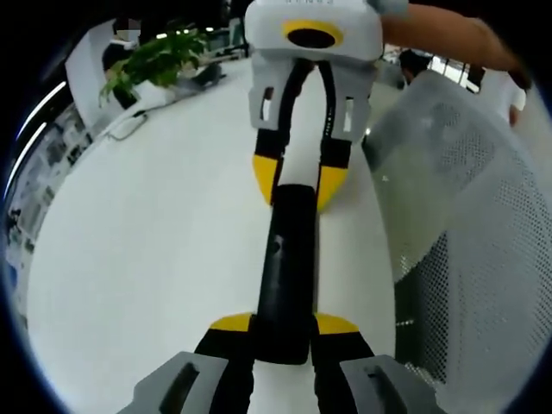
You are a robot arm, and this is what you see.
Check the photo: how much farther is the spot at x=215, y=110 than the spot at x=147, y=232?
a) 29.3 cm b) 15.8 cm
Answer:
b
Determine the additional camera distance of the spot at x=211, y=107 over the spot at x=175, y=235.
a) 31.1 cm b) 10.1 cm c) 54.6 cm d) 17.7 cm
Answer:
d
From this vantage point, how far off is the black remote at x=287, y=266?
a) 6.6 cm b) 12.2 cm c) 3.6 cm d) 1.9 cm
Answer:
b
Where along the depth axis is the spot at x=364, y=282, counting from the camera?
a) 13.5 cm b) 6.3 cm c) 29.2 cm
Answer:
a
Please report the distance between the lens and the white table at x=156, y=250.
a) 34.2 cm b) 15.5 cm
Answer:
b
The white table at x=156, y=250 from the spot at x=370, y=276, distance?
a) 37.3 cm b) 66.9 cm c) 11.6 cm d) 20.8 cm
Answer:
d
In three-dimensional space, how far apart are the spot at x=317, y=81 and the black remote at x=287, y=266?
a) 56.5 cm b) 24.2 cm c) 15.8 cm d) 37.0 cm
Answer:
a
